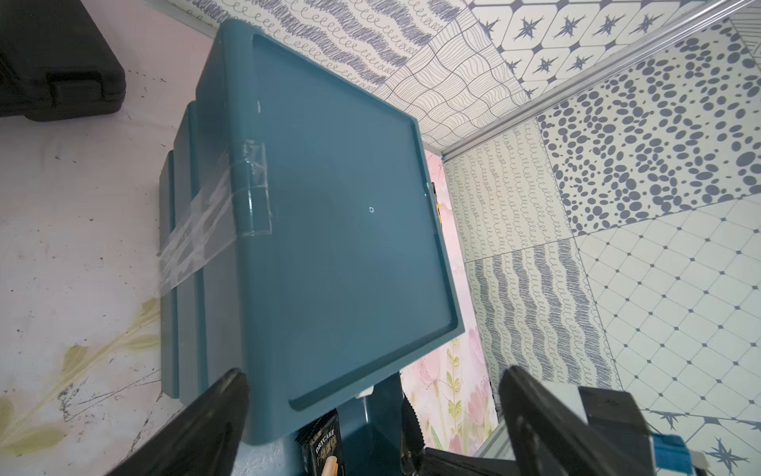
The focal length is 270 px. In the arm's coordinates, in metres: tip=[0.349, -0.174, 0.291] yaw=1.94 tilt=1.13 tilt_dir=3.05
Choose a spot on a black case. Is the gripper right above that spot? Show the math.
Black case: pixel (62, 73)
Going straight down, the gripper lands at: (303, 382)
Offset right in the picture ≈ -0.165 m
Offset up in the picture ≈ 0.208 m
Picture right, in the arm's axes = (cos(yaw), sin(yaw)) = (cos(1.94), sin(1.94)) = (-0.361, 0.933)
Picture up, in the arm's axes = (-sin(yaw), cos(yaw)) = (-0.933, -0.361)
Move = offset right * picture right + offset up * picture up = -0.165 * (-0.361, 0.933) + 0.208 * (-0.933, -0.361) = (-0.134, -0.229) m
Target = tip + move = (0.349, -0.174) + (-0.134, -0.229) = (0.215, -0.403) m
Distance to move = sqrt((-0.134)^2 + (-0.229)^2) = 0.265 m
Lined up (within 0.02 m)? 0.265 >= 0.02, so no
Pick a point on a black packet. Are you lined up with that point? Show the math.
Black packet: pixel (318, 438)
Going straight down, the gripper lands at: (303, 382)
Offset right in the picture ≈ 0.095 m
Offset up in the picture ≈ -0.045 m
Picture right, in the arm's axes = (cos(yaw), sin(yaw)) = (cos(1.94), sin(1.94)) = (-0.361, 0.933)
Picture up, in the arm's axes = (-sin(yaw), cos(yaw)) = (-0.933, -0.361)
Move = offset right * picture right + offset up * picture up = 0.095 * (-0.361, 0.933) + (-0.045) * (-0.933, -0.361) = (0.008, 0.105) m
Target = tip + move = (0.349, -0.174) + (0.008, 0.105) = (0.357, -0.069) m
Distance to move = sqrt(0.008^2 + 0.105^2) = 0.105 m
Lined up (within 0.02 m)? 0.105 >= 0.02, so no
